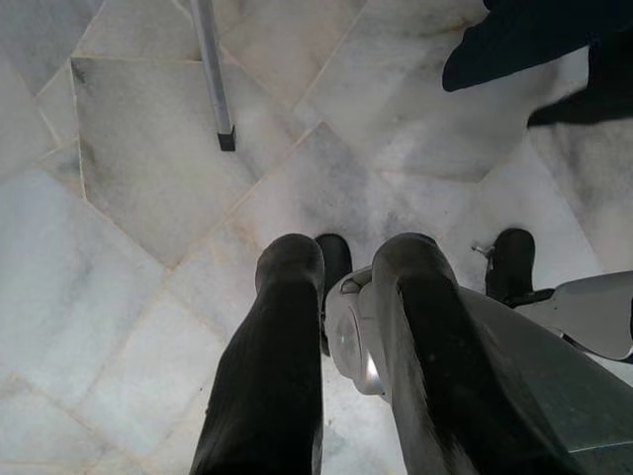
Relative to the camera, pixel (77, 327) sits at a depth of 60.2 cm.
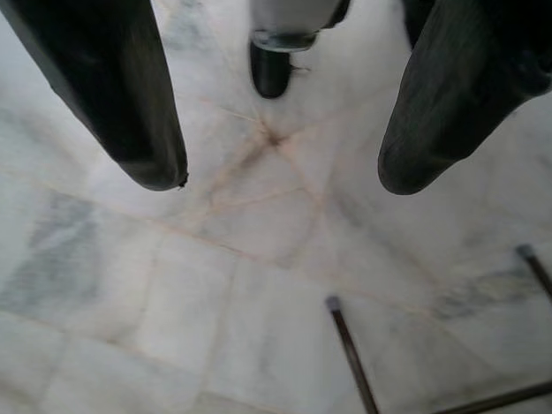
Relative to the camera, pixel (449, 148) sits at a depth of 7.3 cm.
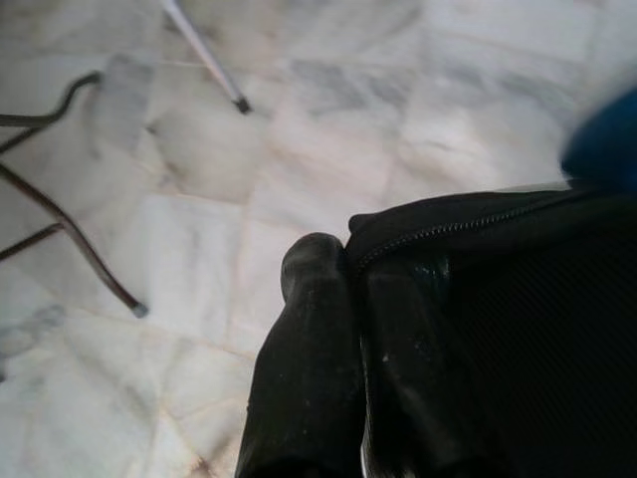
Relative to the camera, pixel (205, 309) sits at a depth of 77.4 cm.
